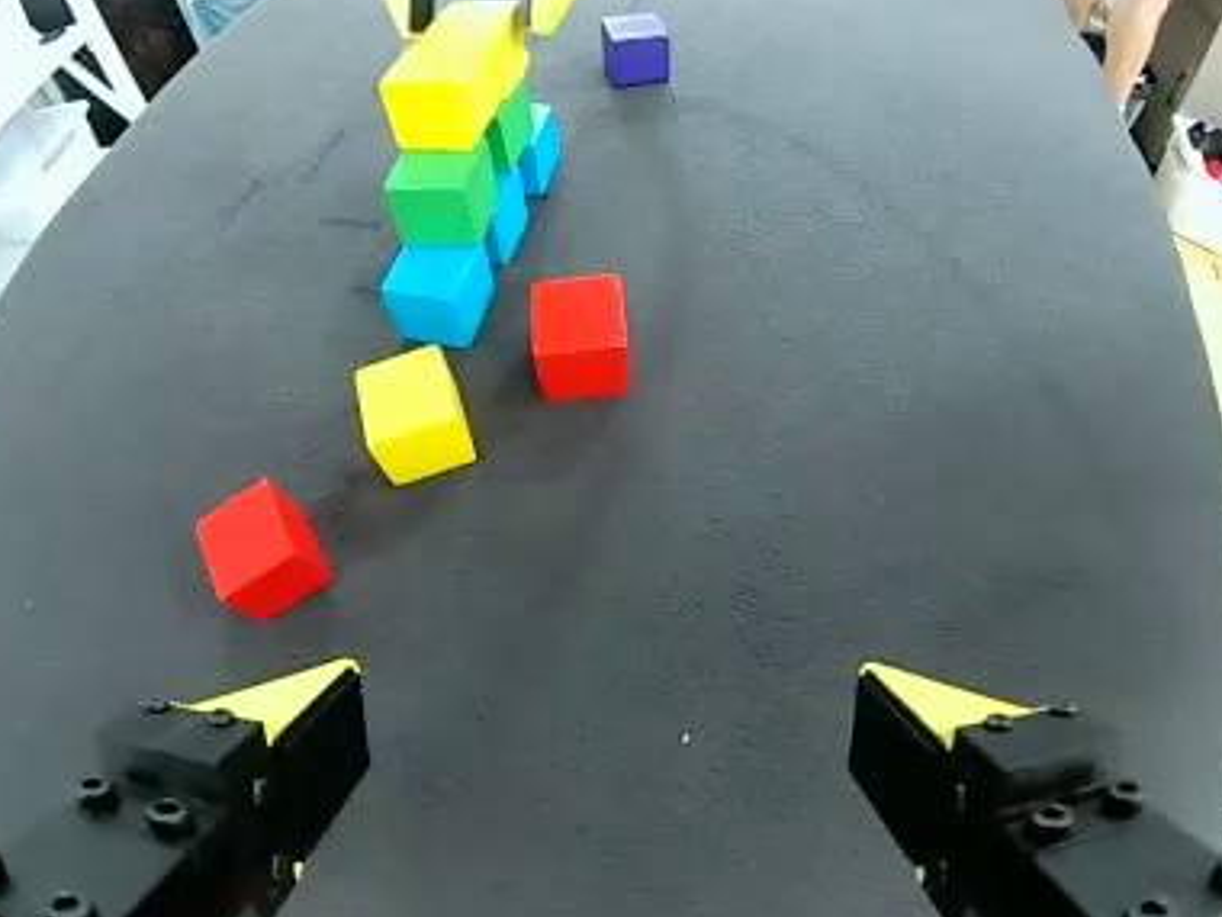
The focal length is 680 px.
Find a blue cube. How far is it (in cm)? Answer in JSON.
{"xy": [435, 291], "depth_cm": 22.9}
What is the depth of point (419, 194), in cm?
21.6
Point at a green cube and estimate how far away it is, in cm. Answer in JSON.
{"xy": [442, 194], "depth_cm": 21.6}
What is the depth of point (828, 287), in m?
0.258
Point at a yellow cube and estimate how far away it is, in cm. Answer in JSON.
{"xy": [416, 426], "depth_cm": 20.7}
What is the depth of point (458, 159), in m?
0.218
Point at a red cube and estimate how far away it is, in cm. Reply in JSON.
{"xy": [265, 558], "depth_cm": 18.8}
